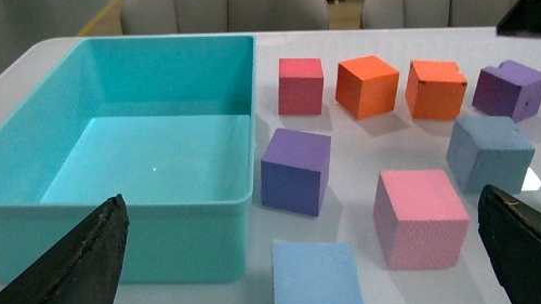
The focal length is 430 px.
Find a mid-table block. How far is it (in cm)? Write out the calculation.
Location: (489, 149)
Edges: (447, 152), (531, 159)
Size in the image = sqrt((531 - 447)**2 + (159 - 152)**2) = 84 px
Actual size ~ 8.5 cm
Distance = focal length * actual size / size in the image = 430 * 8.5 / 84 = 43.5 cm
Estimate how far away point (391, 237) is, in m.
0.369
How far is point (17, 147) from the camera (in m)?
0.430
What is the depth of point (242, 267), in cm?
36.8
